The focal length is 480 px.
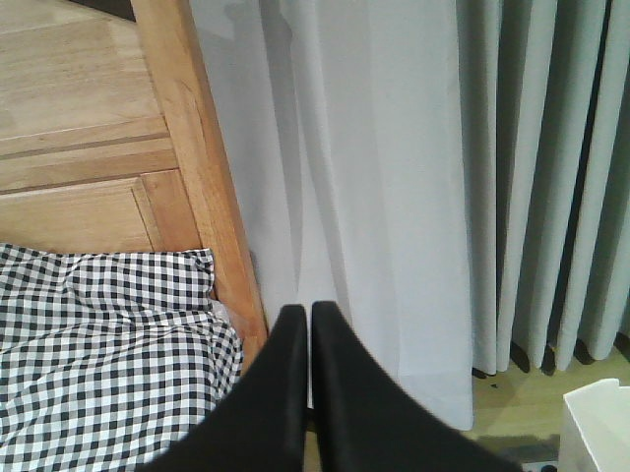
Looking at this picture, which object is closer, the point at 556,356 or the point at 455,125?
the point at 455,125

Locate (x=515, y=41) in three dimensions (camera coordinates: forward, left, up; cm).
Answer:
(86.8, -37.1, 30.7)

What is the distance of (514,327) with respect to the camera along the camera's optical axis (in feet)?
4.046

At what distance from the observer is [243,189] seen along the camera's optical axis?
0.892 metres

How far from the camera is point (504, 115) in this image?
939mm

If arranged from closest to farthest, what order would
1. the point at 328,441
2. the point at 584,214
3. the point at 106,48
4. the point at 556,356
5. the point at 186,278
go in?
1. the point at 328,441
2. the point at 106,48
3. the point at 186,278
4. the point at 584,214
5. the point at 556,356

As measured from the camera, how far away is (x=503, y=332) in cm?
115.4

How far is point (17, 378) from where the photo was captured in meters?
0.654

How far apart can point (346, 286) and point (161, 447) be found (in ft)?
1.370

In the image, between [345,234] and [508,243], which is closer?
[345,234]

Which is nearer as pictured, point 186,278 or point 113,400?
point 113,400

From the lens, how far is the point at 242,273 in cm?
84.7

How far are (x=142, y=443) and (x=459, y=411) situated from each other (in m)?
0.700

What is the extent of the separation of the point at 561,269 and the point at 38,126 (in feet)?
3.488

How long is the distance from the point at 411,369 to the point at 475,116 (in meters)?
0.516

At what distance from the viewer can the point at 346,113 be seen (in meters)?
0.797

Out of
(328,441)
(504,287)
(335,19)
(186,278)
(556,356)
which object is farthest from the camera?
(556,356)

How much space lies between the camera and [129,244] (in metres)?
0.828

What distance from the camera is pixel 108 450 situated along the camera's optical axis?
0.598 m

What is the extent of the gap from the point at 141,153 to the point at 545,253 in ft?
2.786

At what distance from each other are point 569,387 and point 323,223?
788 mm

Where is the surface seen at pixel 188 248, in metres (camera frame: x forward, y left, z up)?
(0.830, 0.198, -0.056)

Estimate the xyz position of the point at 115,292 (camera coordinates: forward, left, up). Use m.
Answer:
(0.787, 0.304, -0.124)
